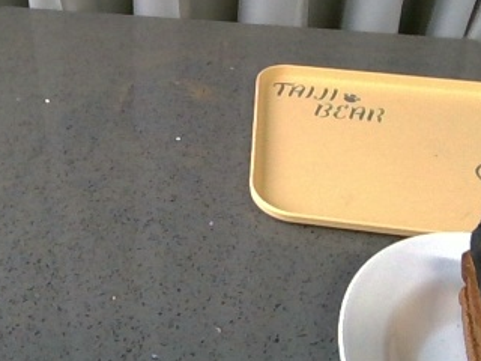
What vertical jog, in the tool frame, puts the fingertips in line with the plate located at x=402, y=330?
22.7 cm down
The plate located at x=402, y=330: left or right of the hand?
right
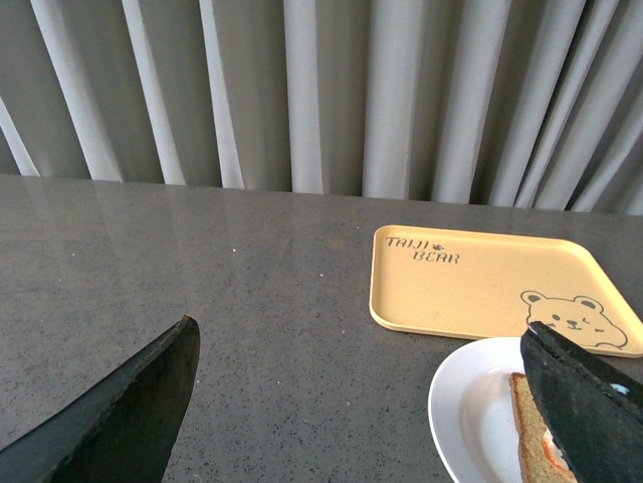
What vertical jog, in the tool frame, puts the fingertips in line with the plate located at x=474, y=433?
23.4 cm down
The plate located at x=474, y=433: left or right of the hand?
right
